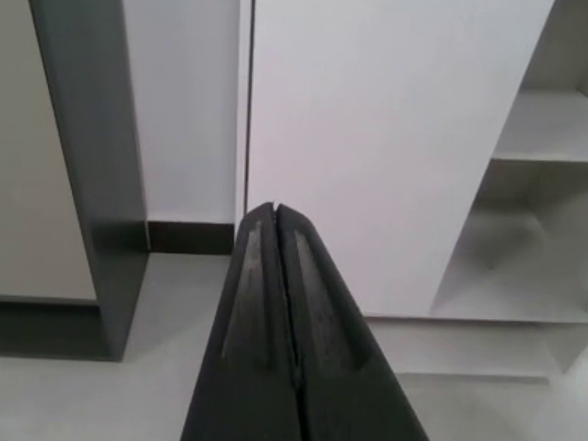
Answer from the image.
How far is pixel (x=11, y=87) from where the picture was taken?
40.3 cm.

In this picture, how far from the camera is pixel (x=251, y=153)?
45.8 cm.

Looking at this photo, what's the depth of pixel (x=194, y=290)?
76.5 cm.

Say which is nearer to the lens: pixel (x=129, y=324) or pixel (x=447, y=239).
Pixel (x=447, y=239).

